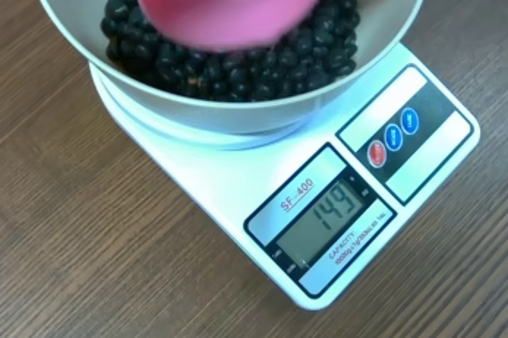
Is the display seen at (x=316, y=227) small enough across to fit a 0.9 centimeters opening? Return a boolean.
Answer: False
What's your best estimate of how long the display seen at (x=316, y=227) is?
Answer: 5.0 centimeters
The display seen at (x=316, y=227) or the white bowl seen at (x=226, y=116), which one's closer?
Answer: The white bowl
